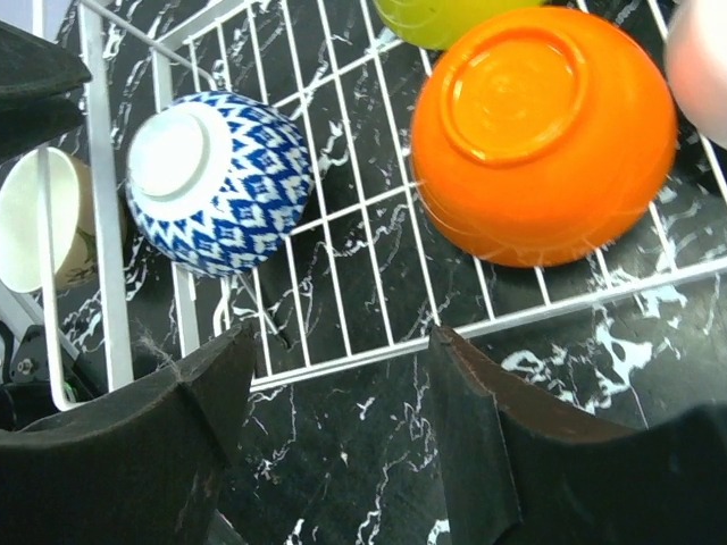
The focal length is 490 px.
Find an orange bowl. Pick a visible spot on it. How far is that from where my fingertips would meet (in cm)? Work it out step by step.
Where the fingertips would meet: at (337, 336), depth ~ 14.9 cm
Orange bowl: at (544, 119), depth ~ 17.9 cm
Ahead = object depth - fingertip depth = 17.9 - 14.9 = 3.0 cm
Right of the fingertips ~ 7.4 cm
Down from the fingertips ~ -7.5 cm
Distance = sqrt(ahead**2 + right**2 + down**2) = sqrt(3.0**2 + 7.4**2 + (-7.5)**2) = 11.0 cm
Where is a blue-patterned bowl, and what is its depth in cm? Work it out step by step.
Location: (219, 175)
Edges: (139, 128), (291, 230)
Apparent span = sqrt((291 - 139)**2 + (230 - 128)**2) = 183 px
Actual span ~ 10.1 cm
Depth = focal length * actual span / apparent span = 490 * 10.1 / 183 = 27.0 cm
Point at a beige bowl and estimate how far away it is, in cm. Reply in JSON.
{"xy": [16, 204], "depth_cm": 41.1}
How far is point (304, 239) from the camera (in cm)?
34.2
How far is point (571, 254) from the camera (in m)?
0.21
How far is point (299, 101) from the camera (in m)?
0.36
